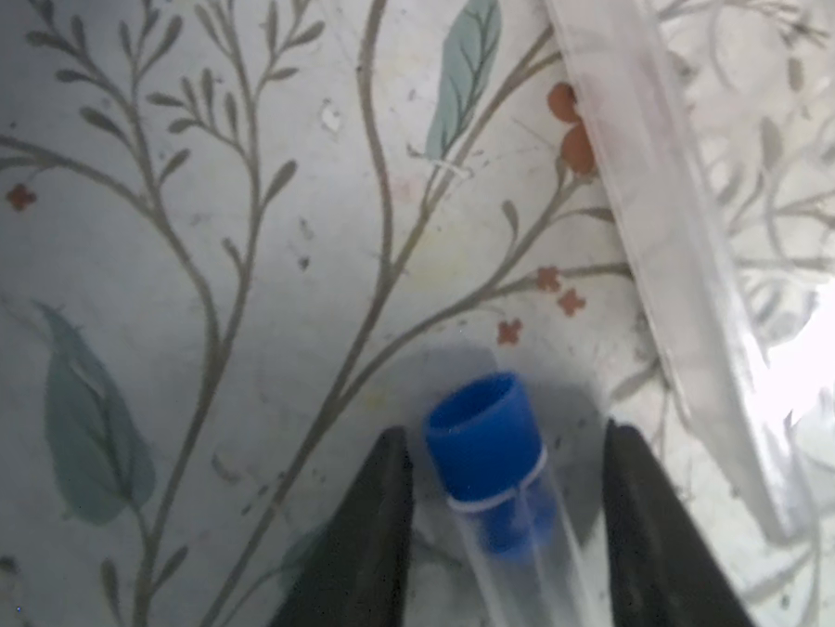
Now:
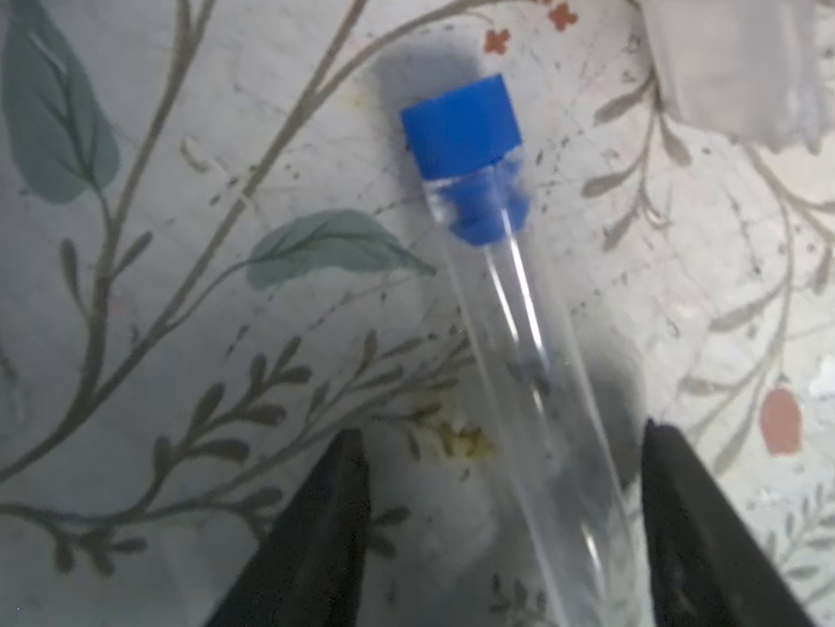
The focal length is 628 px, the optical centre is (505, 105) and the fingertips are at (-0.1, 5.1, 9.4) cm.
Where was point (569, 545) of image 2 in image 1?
out of view
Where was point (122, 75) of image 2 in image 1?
[157, 395]
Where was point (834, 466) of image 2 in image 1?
out of view
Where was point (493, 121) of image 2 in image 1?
[512, 447]
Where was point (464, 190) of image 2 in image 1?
[490, 515]
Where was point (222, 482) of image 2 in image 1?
out of view
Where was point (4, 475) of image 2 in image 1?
out of view
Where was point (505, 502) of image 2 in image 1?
out of view
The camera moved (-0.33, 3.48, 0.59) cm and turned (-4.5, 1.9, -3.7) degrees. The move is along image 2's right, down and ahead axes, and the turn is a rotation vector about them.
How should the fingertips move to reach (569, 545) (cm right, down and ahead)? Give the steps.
Same point in image 1: out of view, so can't triangulate
Depth ≈ 10.1 cm
Right of the camera ≈ 1.0 cm
Down from the camera ≈ 6.6 cm
Offset = (right, down, depth) - fingertips = (1.0, 6.6, 10.1) - (-0.1, 5.1, 9.4) = (1.1, 1.5, 0.7) cm
Between the fingers? maybe
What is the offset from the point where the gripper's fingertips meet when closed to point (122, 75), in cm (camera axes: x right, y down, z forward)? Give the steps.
Same point in image 1: (157, 395)
Lens distortion: small, but non-square pixels can throw off triangulation
Depth ≈ 9.2 cm
Right of the camera = (x - centre x) · depth / focal length = (122 - 505) · 9.2 / 628 = -5.6 cm
Down from the camera = (y - centre y) · depth / focal length = (75 - 105) · 9.2 / 628 = -0.4 cm
Offset = (right, down, depth) - fingertips = (-5.6, -0.4, 9.2) - (-0.1, 5.1, 9.4) = (-5.5, -5.5, -0.2) cm
Between the fingers? no
